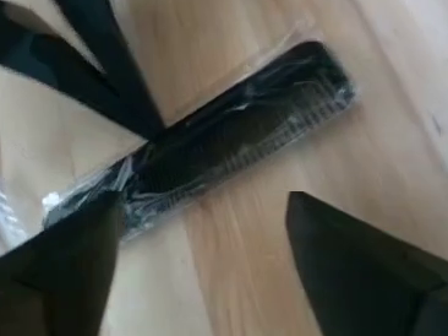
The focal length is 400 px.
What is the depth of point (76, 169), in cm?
16.4
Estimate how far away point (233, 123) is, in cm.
12.5
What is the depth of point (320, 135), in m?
0.118
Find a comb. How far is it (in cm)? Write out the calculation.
Location: (251, 131)
Opposite edges: (177, 123), (216, 183)
Size in the image = sqrt((216 - 177)^2 + (183 - 123)^2) = 72 px
Real size: about 2.4 cm
Depth = focal length * real size / size in the image = 400 * 2.4 / 72 = 13.3 cm
